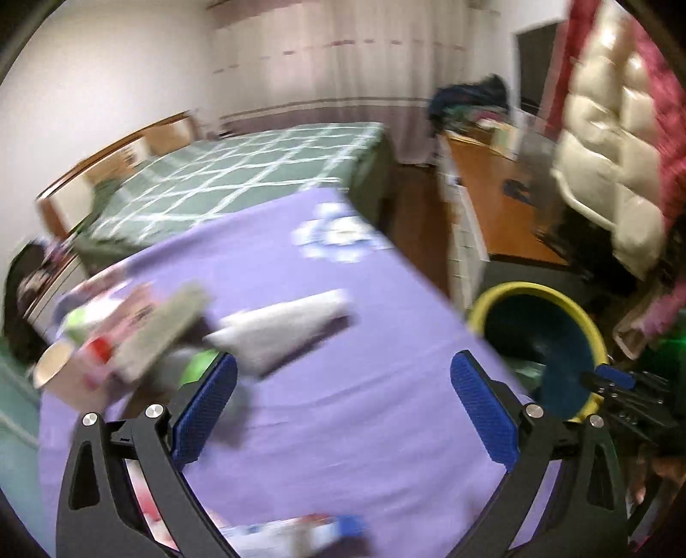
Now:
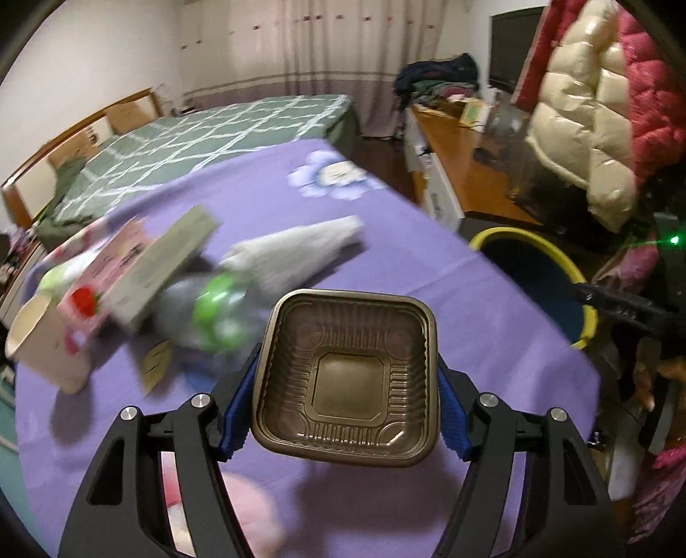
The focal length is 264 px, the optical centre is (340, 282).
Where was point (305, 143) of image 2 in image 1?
[316, 193]
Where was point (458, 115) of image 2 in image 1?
[488, 142]
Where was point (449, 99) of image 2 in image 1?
[479, 124]
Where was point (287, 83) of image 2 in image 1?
[321, 109]
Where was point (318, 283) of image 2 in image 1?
[300, 358]
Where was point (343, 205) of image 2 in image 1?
[342, 269]
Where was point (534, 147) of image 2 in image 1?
[558, 183]
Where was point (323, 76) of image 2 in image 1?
[356, 102]
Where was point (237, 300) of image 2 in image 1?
hidden
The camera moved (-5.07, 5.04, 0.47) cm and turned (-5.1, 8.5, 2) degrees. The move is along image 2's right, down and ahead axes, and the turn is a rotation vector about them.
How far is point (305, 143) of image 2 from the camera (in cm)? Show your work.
Same point in image 1: (316, 193)
Lens distortion: too large to triangulate
Estimated depth ≈ 41.0 cm
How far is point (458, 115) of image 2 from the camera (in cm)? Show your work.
Same point in image 1: (488, 142)
Lens distortion: too large to triangulate
Estimated depth ≈ 141.0 cm
